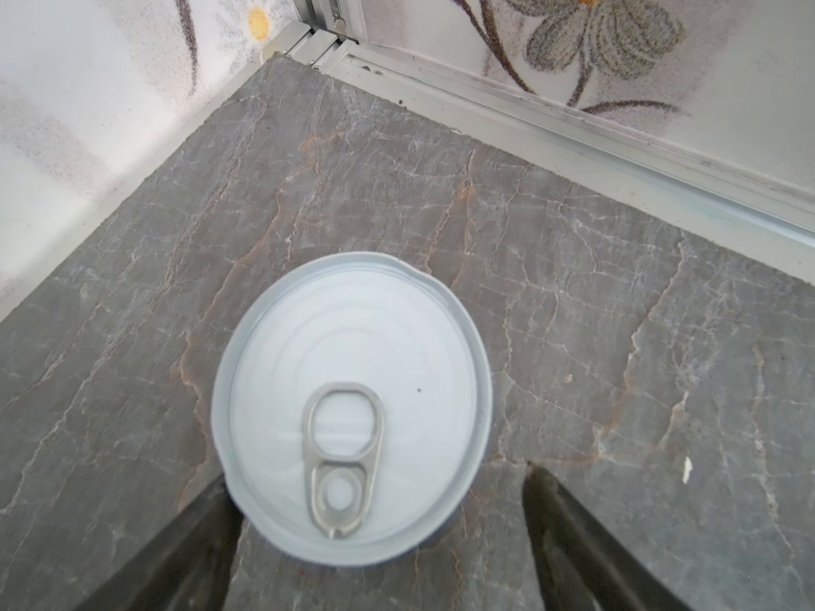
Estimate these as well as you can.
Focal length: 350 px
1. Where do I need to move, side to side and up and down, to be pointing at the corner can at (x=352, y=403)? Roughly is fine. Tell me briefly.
Correction is 0.01 metres left and 0.02 metres up.
